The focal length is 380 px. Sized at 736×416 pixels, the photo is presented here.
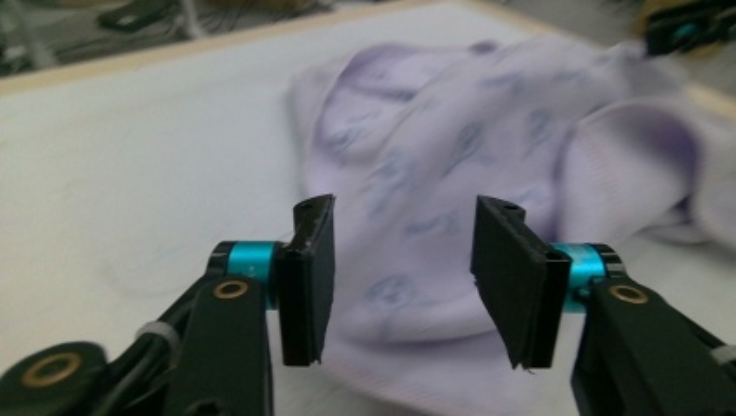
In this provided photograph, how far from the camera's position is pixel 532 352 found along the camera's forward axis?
71 mm

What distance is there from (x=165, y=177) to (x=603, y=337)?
23.5cm

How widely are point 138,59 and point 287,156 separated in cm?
20.7

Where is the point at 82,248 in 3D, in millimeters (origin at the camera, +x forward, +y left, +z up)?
(188, 144, -21)

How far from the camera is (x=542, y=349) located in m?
0.071

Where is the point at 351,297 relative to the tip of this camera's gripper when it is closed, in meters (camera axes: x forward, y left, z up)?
(0.034, 0.016, -0.028)

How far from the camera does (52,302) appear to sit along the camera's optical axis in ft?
0.548

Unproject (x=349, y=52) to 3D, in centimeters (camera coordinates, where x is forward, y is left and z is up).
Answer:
(36.7, 1.8, 15.1)

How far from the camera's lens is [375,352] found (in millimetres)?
142

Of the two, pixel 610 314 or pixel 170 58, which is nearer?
pixel 610 314

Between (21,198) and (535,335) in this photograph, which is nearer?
(535,335)

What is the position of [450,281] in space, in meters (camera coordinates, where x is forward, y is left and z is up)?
(0.163, -0.036, -0.032)

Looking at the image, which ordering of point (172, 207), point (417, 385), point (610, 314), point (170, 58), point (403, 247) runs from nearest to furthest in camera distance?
point (610, 314) < point (417, 385) < point (403, 247) < point (172, 207) < point (170, 58)

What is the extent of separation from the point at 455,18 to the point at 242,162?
0.357m

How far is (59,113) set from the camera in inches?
10.38

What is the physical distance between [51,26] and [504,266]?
7.883ft

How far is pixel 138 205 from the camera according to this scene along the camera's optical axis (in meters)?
0.210

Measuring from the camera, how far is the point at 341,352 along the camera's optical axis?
5.61 inches

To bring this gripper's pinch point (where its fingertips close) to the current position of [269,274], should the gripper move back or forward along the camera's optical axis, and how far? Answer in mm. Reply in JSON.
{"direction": "back", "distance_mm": 37}

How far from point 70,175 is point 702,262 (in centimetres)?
37.3

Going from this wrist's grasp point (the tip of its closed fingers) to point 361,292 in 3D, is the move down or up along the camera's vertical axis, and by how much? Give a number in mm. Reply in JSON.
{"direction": "down", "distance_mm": 26}

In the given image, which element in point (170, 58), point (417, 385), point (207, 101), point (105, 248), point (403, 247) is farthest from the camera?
point (170, 58)

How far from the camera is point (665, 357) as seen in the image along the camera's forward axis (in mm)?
53

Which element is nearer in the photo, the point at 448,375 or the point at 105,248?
the point at 448,375

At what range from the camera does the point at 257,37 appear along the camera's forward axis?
1.287ft

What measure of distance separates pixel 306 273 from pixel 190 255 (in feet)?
0.463

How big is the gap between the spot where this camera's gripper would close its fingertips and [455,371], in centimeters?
6.7
